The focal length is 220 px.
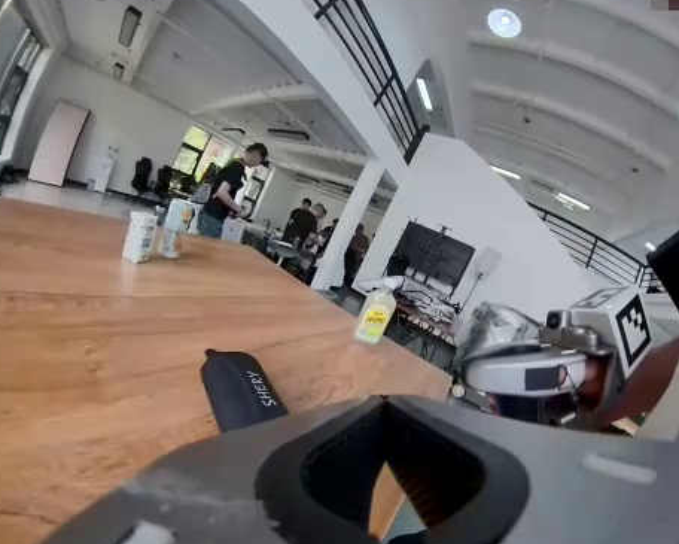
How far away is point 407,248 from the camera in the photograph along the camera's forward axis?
3.446 m

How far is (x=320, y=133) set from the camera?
3.528 m

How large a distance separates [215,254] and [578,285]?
13.700ft

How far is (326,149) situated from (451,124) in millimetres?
3019

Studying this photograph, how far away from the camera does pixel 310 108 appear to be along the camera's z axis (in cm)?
285.3

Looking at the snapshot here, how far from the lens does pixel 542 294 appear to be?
2.465m

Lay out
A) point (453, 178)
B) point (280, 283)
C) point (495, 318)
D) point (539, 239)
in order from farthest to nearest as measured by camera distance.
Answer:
point (453, 178) → point (539, 239) → point (495, 318) → point (280, 283)

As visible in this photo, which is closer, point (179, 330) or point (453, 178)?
point (179, 330)

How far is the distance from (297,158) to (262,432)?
558.4cm

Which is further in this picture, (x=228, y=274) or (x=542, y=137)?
(x=542, y=137)

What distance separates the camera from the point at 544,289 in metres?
2.461

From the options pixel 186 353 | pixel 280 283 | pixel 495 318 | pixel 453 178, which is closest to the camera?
pixel 186 353

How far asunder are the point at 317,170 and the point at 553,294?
5.031 metres

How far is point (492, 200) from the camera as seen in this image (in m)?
2.969

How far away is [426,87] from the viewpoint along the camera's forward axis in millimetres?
3735

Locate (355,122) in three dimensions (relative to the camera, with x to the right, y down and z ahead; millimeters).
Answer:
(144, -1851, 2527)

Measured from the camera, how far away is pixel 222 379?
0.204m

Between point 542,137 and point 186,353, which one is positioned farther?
point 542,137

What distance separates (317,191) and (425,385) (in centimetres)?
524.2

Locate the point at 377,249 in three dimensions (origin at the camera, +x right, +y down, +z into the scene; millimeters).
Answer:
(634, -380, 3742)

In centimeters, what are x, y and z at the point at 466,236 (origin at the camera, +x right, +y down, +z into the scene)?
(193.1, -57.0, 308.6)

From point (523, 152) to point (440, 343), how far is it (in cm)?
505.6

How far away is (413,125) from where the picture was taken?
153.89 inches
